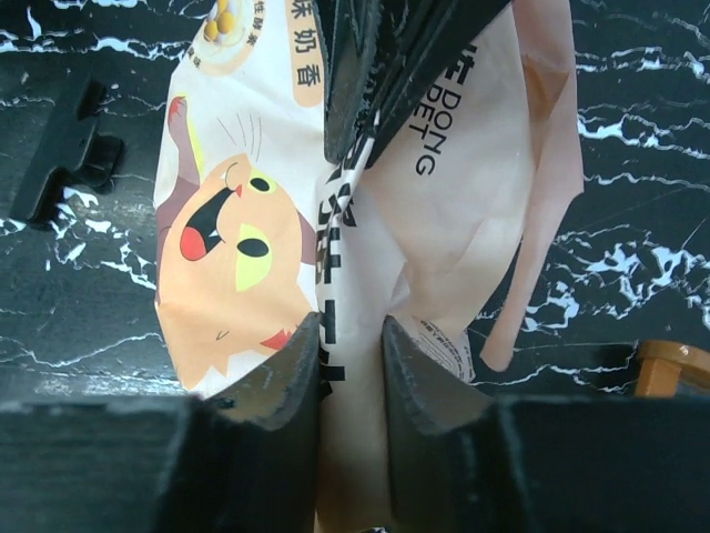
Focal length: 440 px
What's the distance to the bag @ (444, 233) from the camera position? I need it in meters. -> approx. 0.155 m
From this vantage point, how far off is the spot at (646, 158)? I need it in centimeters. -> approx. 31.4 cm
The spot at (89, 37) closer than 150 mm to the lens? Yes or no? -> no
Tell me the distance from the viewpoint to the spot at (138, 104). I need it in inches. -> approx. 11.0 in
